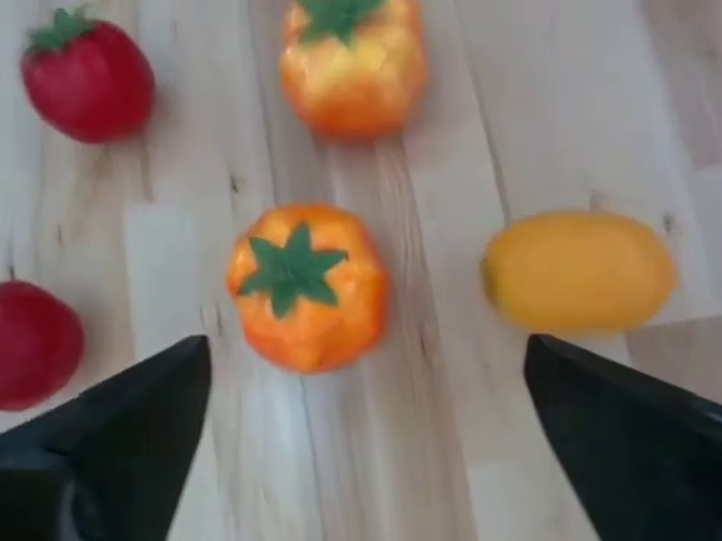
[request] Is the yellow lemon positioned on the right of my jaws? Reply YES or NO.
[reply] YES
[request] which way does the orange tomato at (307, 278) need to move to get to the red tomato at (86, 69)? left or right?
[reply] left
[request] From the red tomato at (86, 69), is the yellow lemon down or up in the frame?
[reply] down
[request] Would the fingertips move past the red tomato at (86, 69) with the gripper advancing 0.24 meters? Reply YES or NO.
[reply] YES
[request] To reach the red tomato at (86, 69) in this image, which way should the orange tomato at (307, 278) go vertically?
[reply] up
